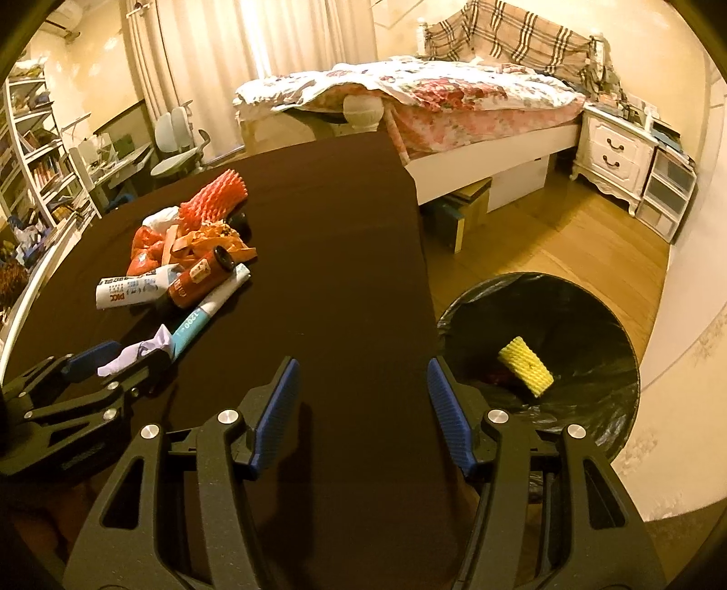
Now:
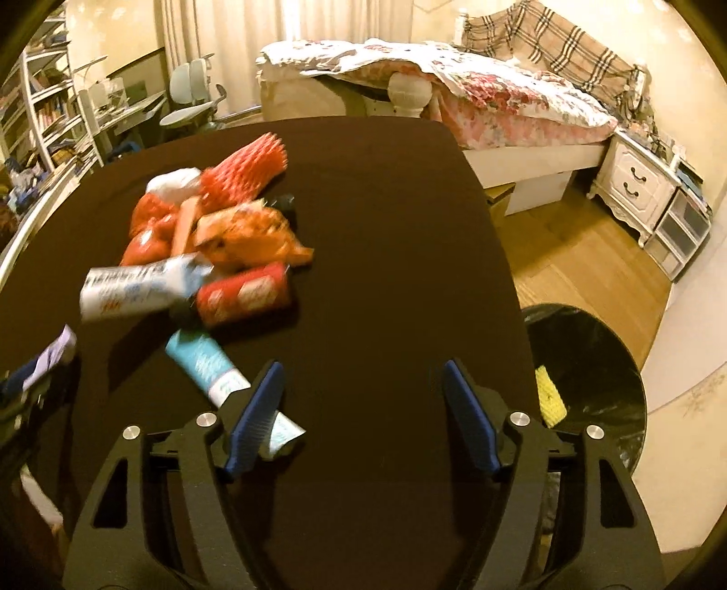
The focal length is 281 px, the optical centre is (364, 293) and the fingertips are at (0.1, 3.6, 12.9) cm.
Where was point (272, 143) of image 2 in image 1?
[232, 176]
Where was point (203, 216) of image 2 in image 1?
[181, 236]
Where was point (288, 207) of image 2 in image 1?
[242, 221]
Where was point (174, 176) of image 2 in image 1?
[162, 213]
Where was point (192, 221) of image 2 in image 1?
[174, 241]
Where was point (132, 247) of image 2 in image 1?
[133, 264]
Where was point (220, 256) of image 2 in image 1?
[191, 259]
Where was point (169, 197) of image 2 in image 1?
[158, 228]
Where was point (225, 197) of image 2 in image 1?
[198, 222]
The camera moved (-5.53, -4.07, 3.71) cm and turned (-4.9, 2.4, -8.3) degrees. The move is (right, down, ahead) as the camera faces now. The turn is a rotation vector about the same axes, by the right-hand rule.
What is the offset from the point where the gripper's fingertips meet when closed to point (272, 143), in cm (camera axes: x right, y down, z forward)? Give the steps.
Same point in image 1: (232, 176)
Lens distortion: too large to triangulate
Estimated depth ≈ 20.8 cm
Right of the camera ≈ -8.0 cm
Down from the camera ≈ -12.9 cm
From the fingertips = (right, down, depth) - fingertips = (-8.0, -12.9, 20.8) - (0.1, 3.6, 12.9) = (-8.1, -16.5, 7.9) cm
Is that point where the fingertips would close? no
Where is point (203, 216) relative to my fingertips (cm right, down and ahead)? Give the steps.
Same point in image 1: (181, 236)
Lens distortion: too large to triangulate
Estimated depth ≈ 16.5 cm
Right of the camera ≈ -11.1 cm
Down from the camera ≈ -5.3 cm
From the fingertips = (right, down, depth) - fingertips = (-11.1, -5.3, 16.5) - (0.1, 3.6, 12.9) = (-11.2, -8.9, 3.6) cm
Is that point where the fingertips would close? no
